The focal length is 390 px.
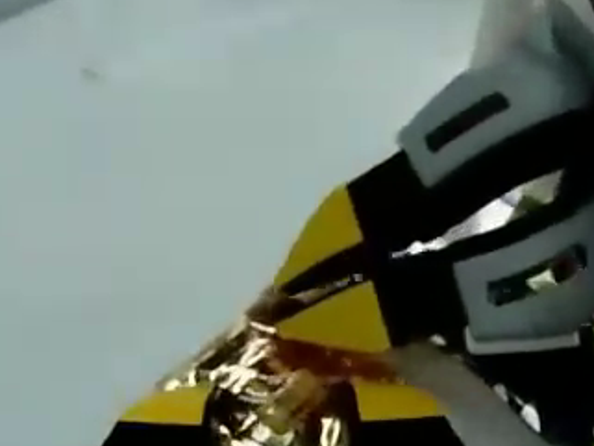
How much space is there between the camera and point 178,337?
138 millimetres

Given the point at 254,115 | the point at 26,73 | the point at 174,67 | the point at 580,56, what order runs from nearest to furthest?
the point at 580,56
the point at 254,115
the point at 174,67
the point at 26,73

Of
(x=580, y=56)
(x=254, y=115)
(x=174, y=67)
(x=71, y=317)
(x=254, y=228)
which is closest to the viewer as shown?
(x=580, y=56)

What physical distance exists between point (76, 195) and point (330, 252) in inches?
5.94

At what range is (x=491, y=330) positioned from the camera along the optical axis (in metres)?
0.087

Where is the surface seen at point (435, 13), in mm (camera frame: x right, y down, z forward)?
(191, -277, 450)

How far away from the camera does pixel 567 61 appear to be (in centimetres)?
7.8

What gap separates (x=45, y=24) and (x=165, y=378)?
2.042 ft

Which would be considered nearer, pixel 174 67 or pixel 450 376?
pixel 450 376

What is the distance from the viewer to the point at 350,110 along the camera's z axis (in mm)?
253

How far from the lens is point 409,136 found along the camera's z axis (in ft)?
0.367

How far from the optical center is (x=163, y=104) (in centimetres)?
25.8

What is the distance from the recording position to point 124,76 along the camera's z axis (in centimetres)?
29.8

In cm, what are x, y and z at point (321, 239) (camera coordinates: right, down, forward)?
(0.8, 0.5, 12.5)

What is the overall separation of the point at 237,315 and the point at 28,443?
98 mm

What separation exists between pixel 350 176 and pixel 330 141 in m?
0.033

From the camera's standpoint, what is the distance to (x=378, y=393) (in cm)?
9.8

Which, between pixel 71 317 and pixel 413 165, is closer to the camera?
pixel 413 165

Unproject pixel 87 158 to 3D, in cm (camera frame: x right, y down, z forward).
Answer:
(-12.8, -4.0, 21.5)

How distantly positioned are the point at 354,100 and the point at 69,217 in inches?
7.74

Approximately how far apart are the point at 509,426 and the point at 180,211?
0.559 feet

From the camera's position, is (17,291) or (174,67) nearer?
(17,291)

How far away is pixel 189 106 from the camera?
0.255 m
